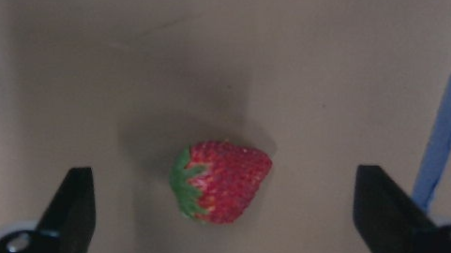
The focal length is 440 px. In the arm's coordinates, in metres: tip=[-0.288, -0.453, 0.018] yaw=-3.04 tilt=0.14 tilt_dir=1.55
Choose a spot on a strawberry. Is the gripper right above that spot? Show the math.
Strawberry: at (216, 176)
Where the gripper would land: (222, 182)
Gap right in the image ~ -0.002 m
Gap up in the image ~ 0.005 m
Image right, in the arm's axes = (cos(yaw), sin(yaw)) = (cos(-3.04), sin(-3.04)) = (-0.995, -0.101)
Image up, in the arm's axes = (-sin(yaw), cos(yaw)) = (0.101, -0.995)
Move = gap right * image right + gap up * image up = -0.002 * (-0.995, -0.101) + 0.005 * (0.101, -0.995) = (0.002, -0.005) m
Target = tip + move = (-0.288, -0.453) + (0.002, -0.005) = (-0.286, -0.458) m
Length of the move = sqrt(0.002**2 + (-0.005)**2) = 0.005 m
Lined up (within 0.02 m)? 0.005 < 0.02, so yes
